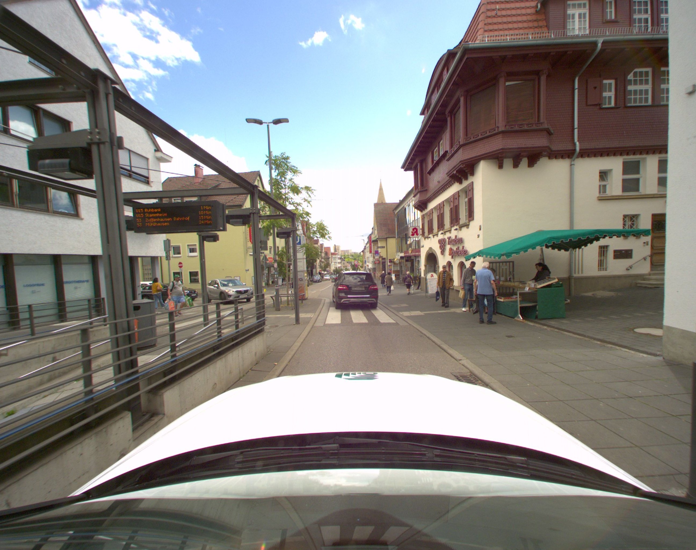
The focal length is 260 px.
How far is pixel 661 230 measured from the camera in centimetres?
408

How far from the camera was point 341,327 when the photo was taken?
7.61m

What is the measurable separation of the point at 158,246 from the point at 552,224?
19.5 meters

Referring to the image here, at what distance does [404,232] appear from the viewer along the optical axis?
3747cm

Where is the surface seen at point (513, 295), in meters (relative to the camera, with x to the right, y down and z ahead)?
(6.09, 0.84, 9.87)

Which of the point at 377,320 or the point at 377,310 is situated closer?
the point at 377,320

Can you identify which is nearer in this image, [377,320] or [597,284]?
[377,320]

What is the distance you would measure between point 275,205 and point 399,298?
10722 mm

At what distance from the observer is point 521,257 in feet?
32.6

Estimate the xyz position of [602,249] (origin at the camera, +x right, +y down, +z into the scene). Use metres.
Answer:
(9.55, -0.89, 9.97)

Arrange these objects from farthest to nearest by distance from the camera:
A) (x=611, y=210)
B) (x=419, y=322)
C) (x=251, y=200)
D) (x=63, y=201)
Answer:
(x=63, y=201), (x=611, y=210), (x=419, y=322), (x=251, y=200)

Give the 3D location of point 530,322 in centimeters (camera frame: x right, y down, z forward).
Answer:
(492, 134, 720)

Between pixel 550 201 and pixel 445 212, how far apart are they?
4912mm

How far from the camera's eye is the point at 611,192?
32.0ft

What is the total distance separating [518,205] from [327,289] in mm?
19742

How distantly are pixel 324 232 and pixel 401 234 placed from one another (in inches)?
1372

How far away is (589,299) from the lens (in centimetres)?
910

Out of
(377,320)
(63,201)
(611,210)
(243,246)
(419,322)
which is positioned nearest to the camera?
(419,322)

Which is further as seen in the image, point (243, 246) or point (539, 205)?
point (243, 246)

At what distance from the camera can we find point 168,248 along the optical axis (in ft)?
44.6

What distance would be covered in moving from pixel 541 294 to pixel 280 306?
10.5 m

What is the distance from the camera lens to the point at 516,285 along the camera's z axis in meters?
8.31

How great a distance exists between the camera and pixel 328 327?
25.4 feet
